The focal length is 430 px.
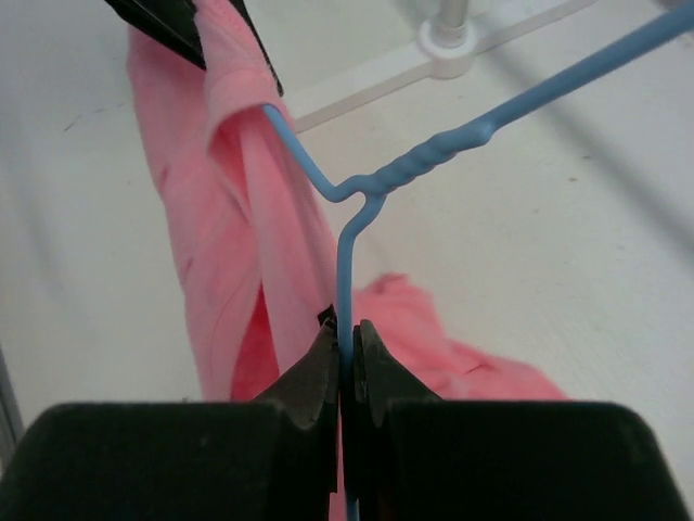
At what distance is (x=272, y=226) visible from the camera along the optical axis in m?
0.153

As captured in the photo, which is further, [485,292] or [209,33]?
[485,292]

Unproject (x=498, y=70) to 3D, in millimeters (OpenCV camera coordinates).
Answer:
(142, -188, 413)

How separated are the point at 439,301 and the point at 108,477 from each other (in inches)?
12.65

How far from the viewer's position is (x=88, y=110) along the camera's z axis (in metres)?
0.418

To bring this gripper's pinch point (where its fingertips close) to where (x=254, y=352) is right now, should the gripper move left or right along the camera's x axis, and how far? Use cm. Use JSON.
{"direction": "left", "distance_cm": 4.2}

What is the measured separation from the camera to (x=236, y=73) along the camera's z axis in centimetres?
14.5

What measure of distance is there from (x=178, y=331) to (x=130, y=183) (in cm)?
15.0

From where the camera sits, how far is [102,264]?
0.363m

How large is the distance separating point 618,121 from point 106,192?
1.552 feet

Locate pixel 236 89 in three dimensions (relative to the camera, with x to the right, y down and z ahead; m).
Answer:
(-0.039, -0.059, 0.143)

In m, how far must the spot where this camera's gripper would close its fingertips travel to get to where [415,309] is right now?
0.190

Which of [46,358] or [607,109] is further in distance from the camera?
[607,109]

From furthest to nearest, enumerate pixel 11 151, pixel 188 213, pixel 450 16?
pixel 11 151, pixel 450 16, pixel 188 213

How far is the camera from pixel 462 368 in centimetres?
31.3

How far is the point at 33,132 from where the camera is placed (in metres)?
0.411

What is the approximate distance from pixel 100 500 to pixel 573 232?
38.4cm

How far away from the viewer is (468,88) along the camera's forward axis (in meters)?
0.407

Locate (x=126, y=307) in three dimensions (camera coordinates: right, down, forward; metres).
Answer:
(-0.186, 0.036, 0.349)

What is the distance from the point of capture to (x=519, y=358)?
321 mm

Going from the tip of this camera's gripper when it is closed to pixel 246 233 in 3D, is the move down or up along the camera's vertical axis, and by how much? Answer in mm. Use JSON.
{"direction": "up", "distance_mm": 36}

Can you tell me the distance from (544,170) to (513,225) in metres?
0.062

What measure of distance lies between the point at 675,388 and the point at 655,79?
28.5 cm

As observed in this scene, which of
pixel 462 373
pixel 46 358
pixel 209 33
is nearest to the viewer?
pixel 209 33

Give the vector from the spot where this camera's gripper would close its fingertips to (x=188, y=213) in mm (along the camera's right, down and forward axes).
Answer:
(-74, -46, 48)

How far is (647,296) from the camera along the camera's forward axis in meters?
0.333

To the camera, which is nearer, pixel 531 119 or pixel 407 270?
pixel 407 270
